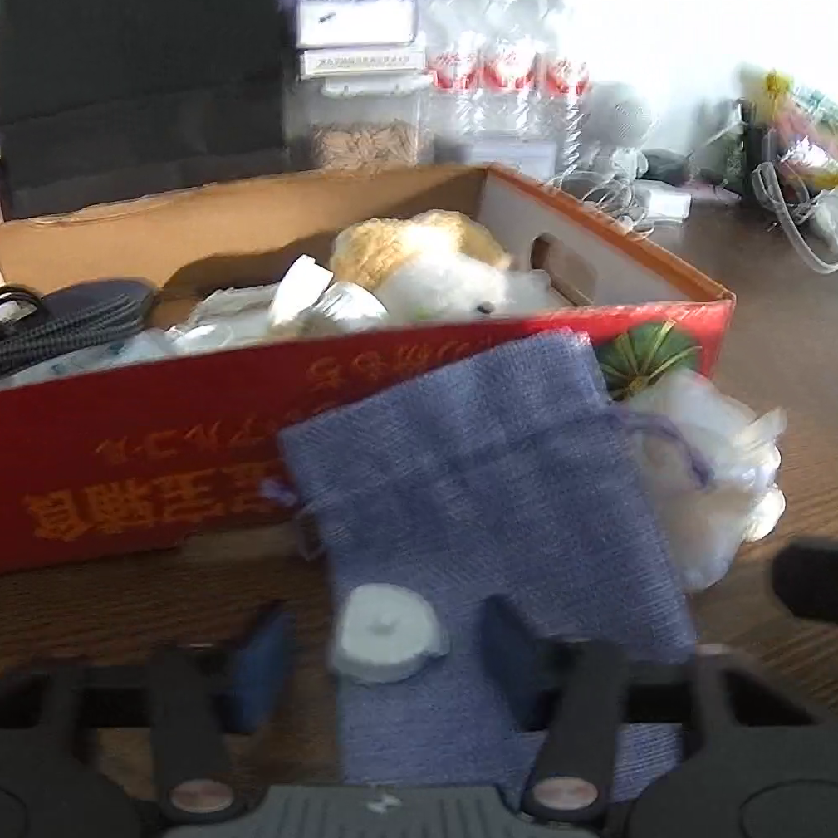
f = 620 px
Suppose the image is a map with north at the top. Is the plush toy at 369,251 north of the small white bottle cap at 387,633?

Yes.

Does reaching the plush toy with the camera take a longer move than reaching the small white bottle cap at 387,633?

Yes.

